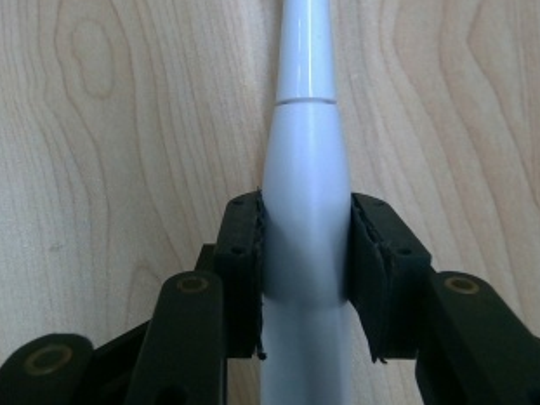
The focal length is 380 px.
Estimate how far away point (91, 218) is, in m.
0.120
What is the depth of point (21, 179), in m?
0.118
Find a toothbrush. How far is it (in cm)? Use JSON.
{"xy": [306, 188], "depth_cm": 9.1}
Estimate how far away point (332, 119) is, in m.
0.095
